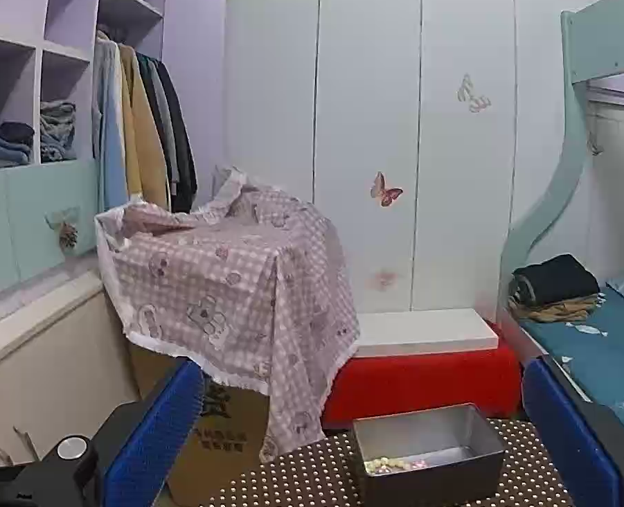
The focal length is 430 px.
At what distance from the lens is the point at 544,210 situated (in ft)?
5.137

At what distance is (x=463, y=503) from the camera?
370 mm

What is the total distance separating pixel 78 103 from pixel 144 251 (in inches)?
19.11

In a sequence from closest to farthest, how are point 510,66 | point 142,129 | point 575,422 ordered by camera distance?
point 575,422, point 142,129, point 510,66

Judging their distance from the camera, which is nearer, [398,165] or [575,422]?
[575,422]

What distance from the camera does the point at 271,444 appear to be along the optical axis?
0.887 metres

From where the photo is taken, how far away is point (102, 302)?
94.7cm

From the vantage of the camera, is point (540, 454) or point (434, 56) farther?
point (434, 56)

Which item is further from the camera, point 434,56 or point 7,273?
point 434,56

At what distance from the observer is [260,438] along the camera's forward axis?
3.493 ft

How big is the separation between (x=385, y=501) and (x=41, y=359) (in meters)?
0.690

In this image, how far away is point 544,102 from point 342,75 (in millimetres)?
835

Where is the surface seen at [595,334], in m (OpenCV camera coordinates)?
(0.985, 0.296, 1.247)

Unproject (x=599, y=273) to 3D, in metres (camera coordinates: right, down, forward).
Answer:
(1.289, 0.100, 1.624)

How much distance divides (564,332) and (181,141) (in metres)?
1.512

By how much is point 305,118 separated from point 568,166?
1.091 m

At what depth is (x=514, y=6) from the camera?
1.404 meters

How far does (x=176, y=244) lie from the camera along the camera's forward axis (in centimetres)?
97.6

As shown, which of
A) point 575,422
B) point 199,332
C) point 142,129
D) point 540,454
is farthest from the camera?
point 142,129

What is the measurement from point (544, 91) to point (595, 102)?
255 millimetres

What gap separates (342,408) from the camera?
144.9 cm

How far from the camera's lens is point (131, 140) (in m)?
1.114

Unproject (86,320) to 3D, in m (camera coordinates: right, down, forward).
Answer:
(-0.517, 0.151, 0.875)
